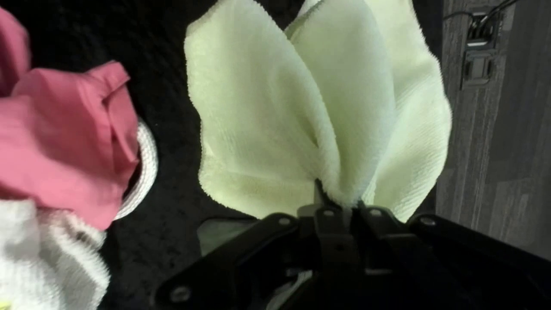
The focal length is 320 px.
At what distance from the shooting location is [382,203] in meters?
0.154

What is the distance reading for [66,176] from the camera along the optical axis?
0.738 ft

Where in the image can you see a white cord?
(148, 163)

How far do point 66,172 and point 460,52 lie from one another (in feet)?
4.425

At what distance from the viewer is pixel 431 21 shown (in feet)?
0.933

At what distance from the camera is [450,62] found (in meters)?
1.207

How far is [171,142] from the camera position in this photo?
29.5cm

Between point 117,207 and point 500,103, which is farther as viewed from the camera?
point 500,103

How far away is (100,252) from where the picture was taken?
323 millimetres

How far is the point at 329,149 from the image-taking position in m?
0.142

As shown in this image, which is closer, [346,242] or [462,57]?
[346,242]

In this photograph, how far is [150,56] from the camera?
0.269 meters

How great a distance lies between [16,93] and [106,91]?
0.056 metres

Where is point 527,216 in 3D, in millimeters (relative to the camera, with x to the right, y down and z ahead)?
(1188, 280, 1498)

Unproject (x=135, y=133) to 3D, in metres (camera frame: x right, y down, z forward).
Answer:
(-0.125, -0.021, 0.278)

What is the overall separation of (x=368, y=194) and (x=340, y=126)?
0.112ft

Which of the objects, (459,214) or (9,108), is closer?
(9,108)

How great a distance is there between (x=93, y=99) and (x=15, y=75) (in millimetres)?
57
